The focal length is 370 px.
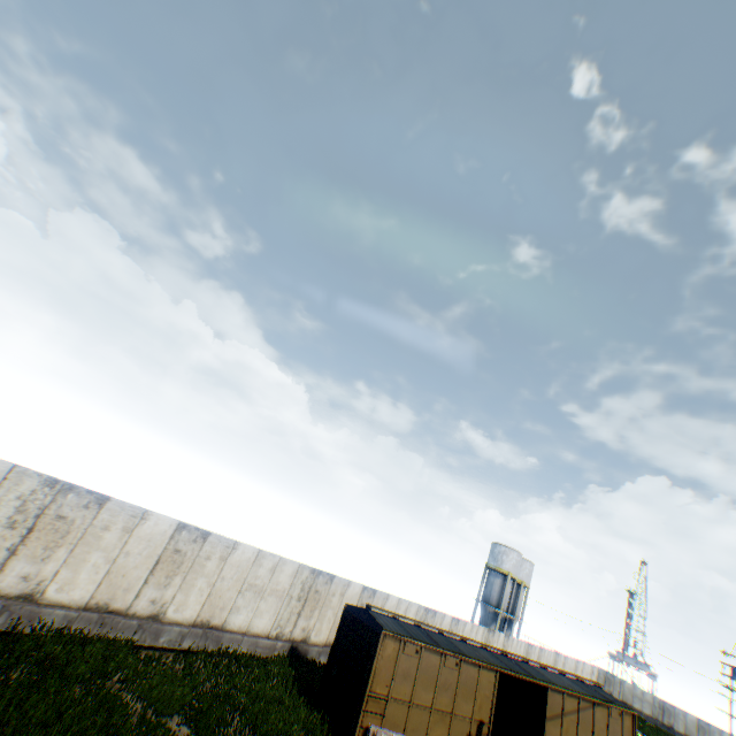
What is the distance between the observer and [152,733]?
27.6 feet

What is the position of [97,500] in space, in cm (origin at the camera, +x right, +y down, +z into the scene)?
(-802, 393, 1090)

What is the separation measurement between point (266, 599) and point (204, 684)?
374 cm

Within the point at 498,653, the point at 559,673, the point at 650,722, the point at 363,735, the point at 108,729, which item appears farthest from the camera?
the point at 650,722

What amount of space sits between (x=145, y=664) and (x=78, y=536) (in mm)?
4319

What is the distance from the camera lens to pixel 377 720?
11.3 metres

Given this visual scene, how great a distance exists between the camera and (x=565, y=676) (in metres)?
16.0

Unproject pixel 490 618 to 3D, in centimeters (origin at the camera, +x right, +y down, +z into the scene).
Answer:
(1573, 3212, 4725)

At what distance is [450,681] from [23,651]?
40.7 ft

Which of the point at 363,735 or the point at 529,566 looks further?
the point at 529,566

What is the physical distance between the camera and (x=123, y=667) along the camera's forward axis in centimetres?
1015

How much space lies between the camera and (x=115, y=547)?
11266 mm

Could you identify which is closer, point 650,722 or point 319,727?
point 319,727

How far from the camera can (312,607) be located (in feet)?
55.3

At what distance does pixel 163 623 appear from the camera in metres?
12.3

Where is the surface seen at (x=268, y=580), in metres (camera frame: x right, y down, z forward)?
(-4.10, 8.75, 15.17)

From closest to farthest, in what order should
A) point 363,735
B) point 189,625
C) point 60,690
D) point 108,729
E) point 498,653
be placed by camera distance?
point 108,729, point 60,690, point 363,735, point 189,625, point 498,653

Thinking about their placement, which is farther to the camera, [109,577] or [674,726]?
[674,726]

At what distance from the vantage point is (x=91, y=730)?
289 inches

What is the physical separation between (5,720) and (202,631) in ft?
22.7

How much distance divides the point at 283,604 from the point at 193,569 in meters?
4.79

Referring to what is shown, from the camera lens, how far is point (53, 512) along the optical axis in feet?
33.4

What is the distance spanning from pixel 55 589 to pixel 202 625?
16.8ft
